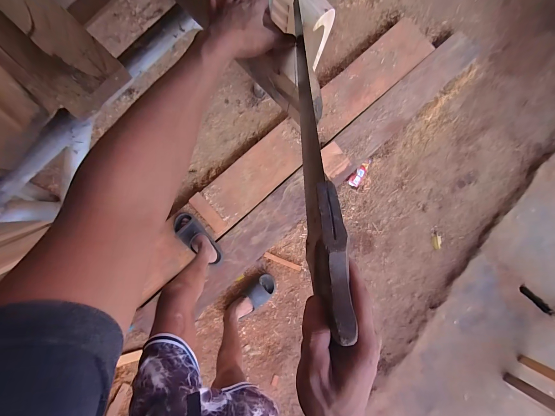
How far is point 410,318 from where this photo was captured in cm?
122.3

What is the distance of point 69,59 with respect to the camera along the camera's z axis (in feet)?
1.47

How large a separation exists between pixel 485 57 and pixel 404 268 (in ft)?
4.31

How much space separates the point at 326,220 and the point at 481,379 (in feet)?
5.13

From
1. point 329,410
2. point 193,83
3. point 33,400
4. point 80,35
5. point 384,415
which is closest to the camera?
point 33,400

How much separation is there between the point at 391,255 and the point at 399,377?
0.56m

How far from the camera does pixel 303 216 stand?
127.0cm

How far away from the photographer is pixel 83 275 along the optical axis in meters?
0.14

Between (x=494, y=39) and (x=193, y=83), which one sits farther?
(x=494, y=39)

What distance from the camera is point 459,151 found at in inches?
54.00

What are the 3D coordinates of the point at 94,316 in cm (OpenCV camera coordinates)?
(-9.0, 5.3, 12.6)

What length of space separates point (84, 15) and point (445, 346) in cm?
168.7

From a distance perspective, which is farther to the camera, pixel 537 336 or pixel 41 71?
pixel 537 336

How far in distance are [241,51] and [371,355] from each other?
0.39 m

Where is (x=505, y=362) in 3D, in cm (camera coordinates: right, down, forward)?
(110.3, 74.8, 125.0)

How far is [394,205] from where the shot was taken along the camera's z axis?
132.6cm

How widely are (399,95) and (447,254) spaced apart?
83.2 cm

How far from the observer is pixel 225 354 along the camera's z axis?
3.077 ft

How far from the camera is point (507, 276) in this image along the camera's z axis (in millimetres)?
1217

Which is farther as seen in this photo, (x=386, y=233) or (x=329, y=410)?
(x=386, y=233)

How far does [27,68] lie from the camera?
17.82 inches

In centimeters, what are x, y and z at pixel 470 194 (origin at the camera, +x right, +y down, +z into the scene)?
(98.9, -7.1, 132.4)

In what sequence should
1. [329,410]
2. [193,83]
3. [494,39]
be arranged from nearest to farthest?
[329,410] < [193,83] < [494,39]
